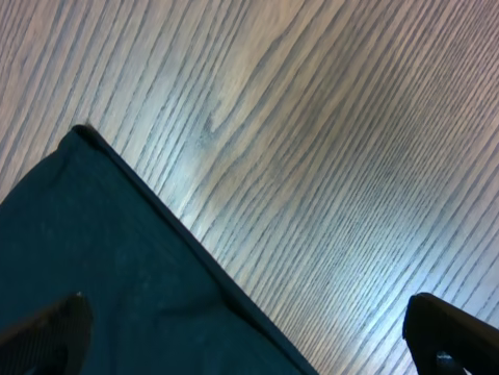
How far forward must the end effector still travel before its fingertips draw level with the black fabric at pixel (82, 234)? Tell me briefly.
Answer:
I'd say 125 millimeters.
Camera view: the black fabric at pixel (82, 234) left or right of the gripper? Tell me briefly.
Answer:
From what I can see, left.
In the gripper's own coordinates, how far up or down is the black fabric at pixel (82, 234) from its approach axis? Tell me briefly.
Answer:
It's 56 millimeters down in the gripper's frame.
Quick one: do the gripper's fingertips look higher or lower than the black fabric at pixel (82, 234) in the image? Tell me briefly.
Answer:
The gripper's fingertips are lower in the image.
